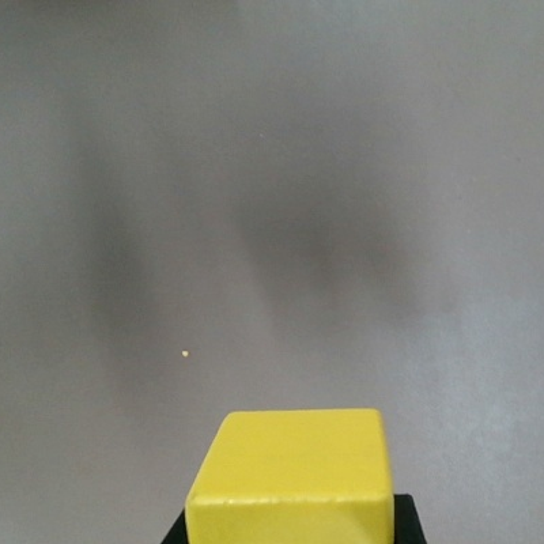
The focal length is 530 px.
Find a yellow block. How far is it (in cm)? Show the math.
Location: (291, 495)
Opposite edges: (188, 531), (392, 531)
Size in pixels = 392 - 188 = 204 px
Real size ~ 4.9 cm
Distance = focal length * real size / size in pixels = 530 * 4.9 / 204 = 12.7 cm
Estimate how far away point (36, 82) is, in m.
0.398
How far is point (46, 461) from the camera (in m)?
0.425
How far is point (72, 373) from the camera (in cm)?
41.5
